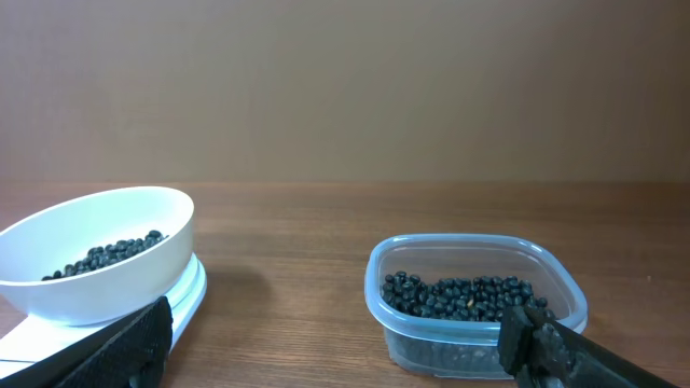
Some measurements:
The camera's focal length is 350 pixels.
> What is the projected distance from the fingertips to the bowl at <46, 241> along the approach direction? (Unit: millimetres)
219mm ahead.
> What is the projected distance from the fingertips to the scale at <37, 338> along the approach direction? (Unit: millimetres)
147mm ahead.
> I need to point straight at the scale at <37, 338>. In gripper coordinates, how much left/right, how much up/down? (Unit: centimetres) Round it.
Go 27cm left and 17cm down.
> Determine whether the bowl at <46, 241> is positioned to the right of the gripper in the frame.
no
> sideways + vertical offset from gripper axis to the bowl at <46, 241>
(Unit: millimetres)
Move 294mm left and 116mm down.
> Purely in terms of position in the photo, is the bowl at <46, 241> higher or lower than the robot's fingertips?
The bowl at <46, 241> is higher in the photo.
